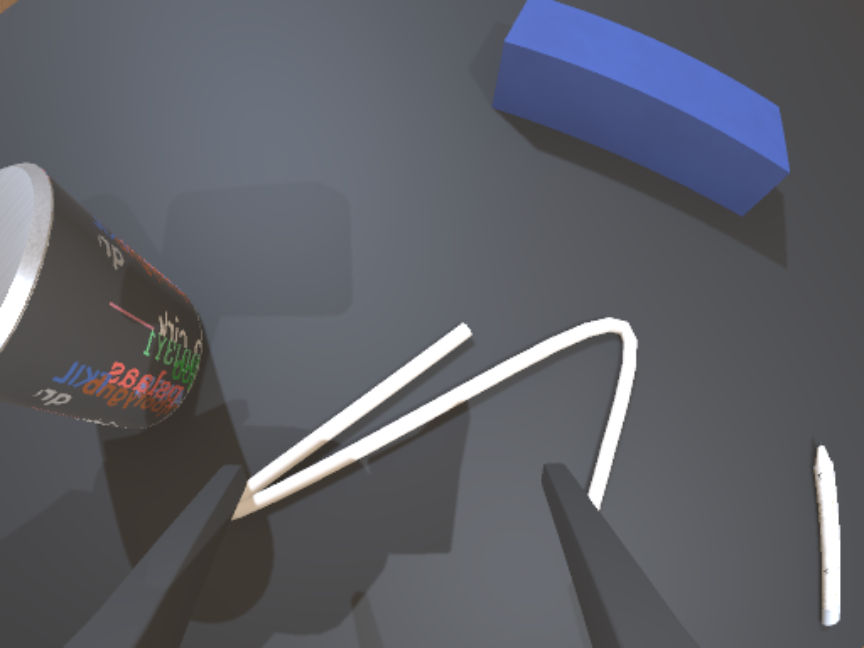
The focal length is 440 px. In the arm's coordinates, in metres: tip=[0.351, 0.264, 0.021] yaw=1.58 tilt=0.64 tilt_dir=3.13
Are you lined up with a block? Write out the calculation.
Block: pixel (642, 103)
Going straight down, the gripper lands at: (401, 471)
Offset right in the image ~ 0.121 m
Offset up in the image ~ 0.162 m
Image right, in the arm's axes = (cos(yaw), sin(yaw)) = (cos(1.58), sin(1.58)) = (-0.009, 1.000)
Image up, in the arm's axes = (-sin(yaw), cos(yaw)) = (-1.000, -0.009)
Move = offset right * image right + offset up * image up = 0.121 * (-0.009, 1.000) + 0.162 * (-1.000, -0.009) = (-0.163, 0.120) m
New position = tip + move = (0.351, 0.264) + (-0.163, 0.120) = (0.188, 0.384) m
Length of the move = sqrt((-0.163)**2 + 0.120**2) = 0.202 m
Lined up (within 0.02 m)? 0.202 >= 0.02, so no
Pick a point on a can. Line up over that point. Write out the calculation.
Can: pixel (85, 314)
Going straight down, the gripper lands at: (401, 471)
Offset right in the image ~ -0.091 m
Offset up in the image ~ 0.042 m
Image right, in the arm's axes = (cos(yaw), sin(yaw)) = (cos(1.58), sin(1.58)) = (-0.009, 1.000)
Image up, in the arm's axes = (-sin(yaw), cos(yaw)) = (-1.000, -0.009)
Move = offset right * image right + offset up * image up = -0.091 * (-0.009, 1.000) + 0.042 * (-1.000, -0.009) = (-0.041, -0.091) m
New position = tip + move = (0.351, 0.264) + (-0.041, -0.091) = (0.310, 0.173) m
Length of the move = sqrt((-0.041)**2 + (-0.091)**2) = 0.100 m
Lined up before moving (within 0.02 m)? 0.100 >= 0.02, so no
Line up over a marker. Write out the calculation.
Marker: pixel (829, 537)
Going straight down, the gripper lands at: (401, 471)
Offset right in the image ~ 0.226 m
Offset up in the image ~ -0.066 m
Image right, in the arm's axes = (cos(yaw), sin(yaw)) = (cos(1.58), sin(1.58)) = (-0.009, 1.000)
Image up, in the arm's axes = (-sin(yaw), cos(yaw)) = (-1.000, -0.009)
Move = offset right * image right + offset up * image up = 0.226 * (-0.009, 1.000) + (-0.066) * (-1.000, -0.009) = (0.064, 0.227) m
New position = tip + move = (0.351, 0.264) + (0.064, 0.227) = (0.415, 0.491) m
Length of the move = sqrt(0.064**2 + 0.227**2) = 0.236 m
Lined up before moving (within 0.02 m)? 0.236 >= 0.02, so no
